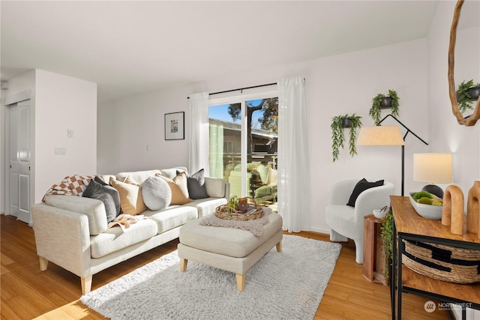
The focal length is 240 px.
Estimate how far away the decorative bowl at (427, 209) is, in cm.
131.1
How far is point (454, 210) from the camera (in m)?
1.090
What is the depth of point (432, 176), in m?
1.637
